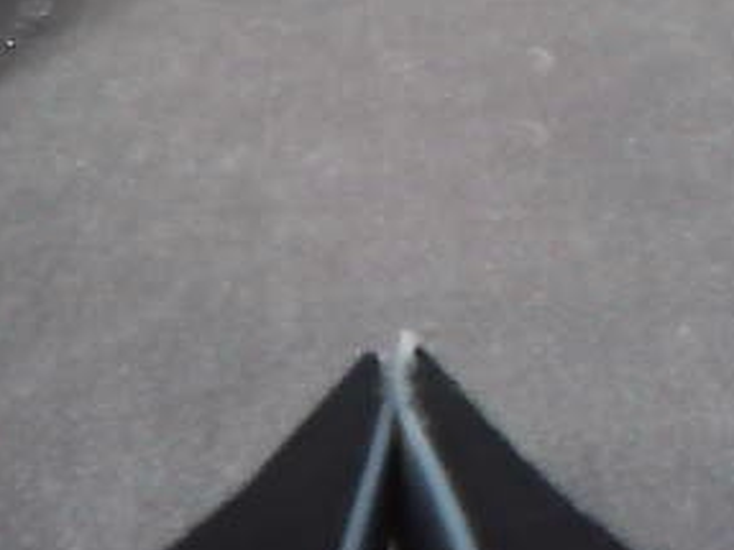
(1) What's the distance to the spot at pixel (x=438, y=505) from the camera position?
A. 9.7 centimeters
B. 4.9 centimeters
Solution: A. 9.7 centimeters
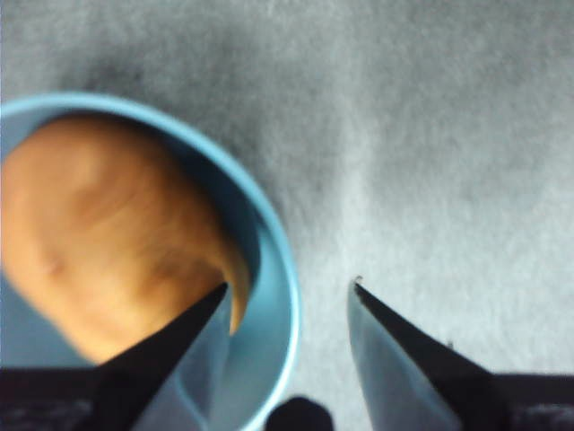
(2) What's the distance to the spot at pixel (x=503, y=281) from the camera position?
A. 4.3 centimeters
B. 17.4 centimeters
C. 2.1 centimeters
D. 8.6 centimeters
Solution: B. 17.4 centimeters
